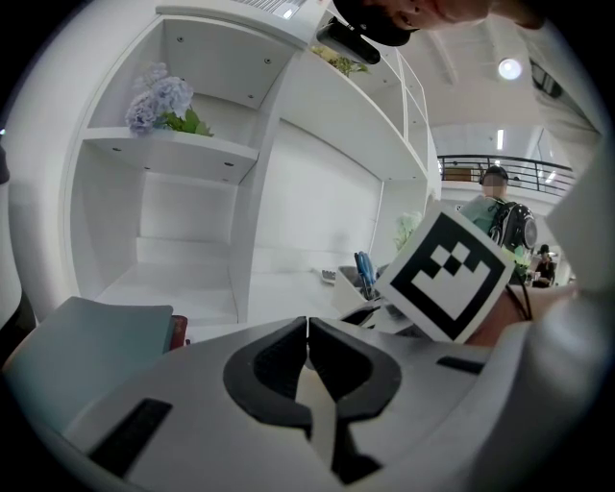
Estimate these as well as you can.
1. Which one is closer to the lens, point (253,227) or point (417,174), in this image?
Point (253,227), it seems.
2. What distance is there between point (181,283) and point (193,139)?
They're about 10 inches apart.
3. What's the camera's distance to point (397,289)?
3 inches from the camera.
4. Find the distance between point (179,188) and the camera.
Roughly 11 inches from the viewpoint.
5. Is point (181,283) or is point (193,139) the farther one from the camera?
Point (181,283) is further.
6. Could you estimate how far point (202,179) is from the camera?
About 12 inches from the camera.
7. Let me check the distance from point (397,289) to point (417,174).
Somewhere around 29 inches.
